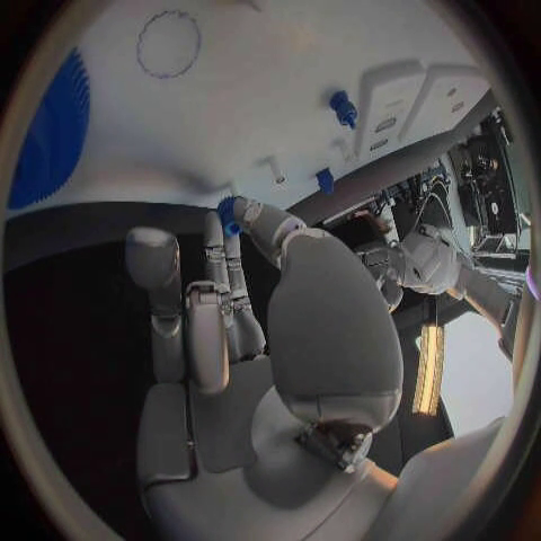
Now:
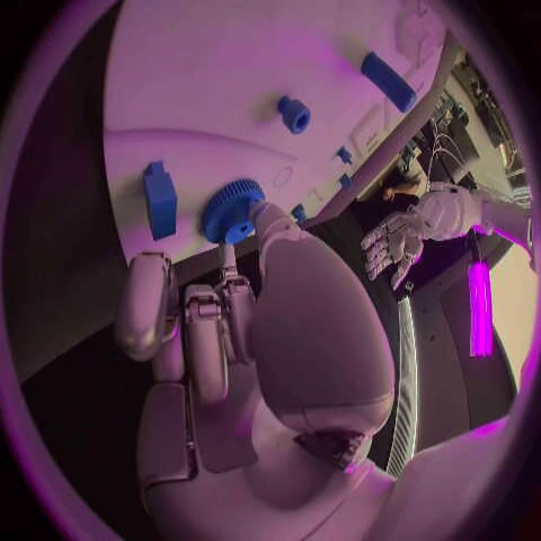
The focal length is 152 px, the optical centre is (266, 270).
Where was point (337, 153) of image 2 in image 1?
[333, 102]
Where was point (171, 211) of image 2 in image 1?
moved
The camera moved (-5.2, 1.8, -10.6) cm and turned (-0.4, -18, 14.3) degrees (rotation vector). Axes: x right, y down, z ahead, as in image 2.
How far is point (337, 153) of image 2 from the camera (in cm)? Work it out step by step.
Match in image 1: (333, 102)
Lens distortion: too large to triangulate
Estimated depth ≈ 16.5 cm
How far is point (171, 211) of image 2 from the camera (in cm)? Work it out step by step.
Match in image 1: it moved, so can't triangulate
Estimated depth ≈ 5.8 cm
